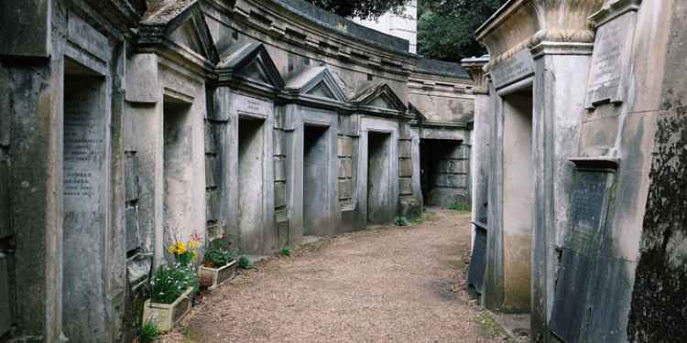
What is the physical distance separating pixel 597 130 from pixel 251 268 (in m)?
5.47

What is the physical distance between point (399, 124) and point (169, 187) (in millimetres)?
8101

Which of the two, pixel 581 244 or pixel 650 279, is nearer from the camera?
pixel 650 279

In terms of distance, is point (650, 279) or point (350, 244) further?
point (350, 244)

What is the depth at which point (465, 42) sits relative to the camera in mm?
20875

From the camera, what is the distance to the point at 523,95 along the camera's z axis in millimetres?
5832

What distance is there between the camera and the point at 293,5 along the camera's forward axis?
10367 mm

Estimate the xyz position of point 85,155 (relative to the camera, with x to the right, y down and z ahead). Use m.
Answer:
(-1.72, -0.10, 3.95)

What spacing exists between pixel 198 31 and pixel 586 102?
438 centimetres

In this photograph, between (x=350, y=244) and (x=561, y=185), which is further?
(x=350, y=244)

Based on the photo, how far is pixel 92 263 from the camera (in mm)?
3908

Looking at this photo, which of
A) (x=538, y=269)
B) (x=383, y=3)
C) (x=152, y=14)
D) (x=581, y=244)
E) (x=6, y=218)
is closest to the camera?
(x=6, y=218)

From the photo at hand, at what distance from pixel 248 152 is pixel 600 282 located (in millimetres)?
6551

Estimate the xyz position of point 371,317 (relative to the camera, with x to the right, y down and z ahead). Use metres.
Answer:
(0.29, 1.50, 6.07)

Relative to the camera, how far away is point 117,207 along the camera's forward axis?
430cm

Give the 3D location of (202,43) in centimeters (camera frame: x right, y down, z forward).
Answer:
(-169, -154, 712)

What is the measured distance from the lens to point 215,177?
8086 millimetres

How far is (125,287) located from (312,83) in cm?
678

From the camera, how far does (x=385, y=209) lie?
1398cm

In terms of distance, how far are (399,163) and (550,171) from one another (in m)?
9.95

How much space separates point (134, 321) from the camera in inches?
183

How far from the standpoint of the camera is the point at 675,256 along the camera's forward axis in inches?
117

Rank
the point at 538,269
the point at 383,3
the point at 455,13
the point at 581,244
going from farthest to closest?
the point at 455,13 > the point at 383,3 > the point at 538,269 > the point at 581,244
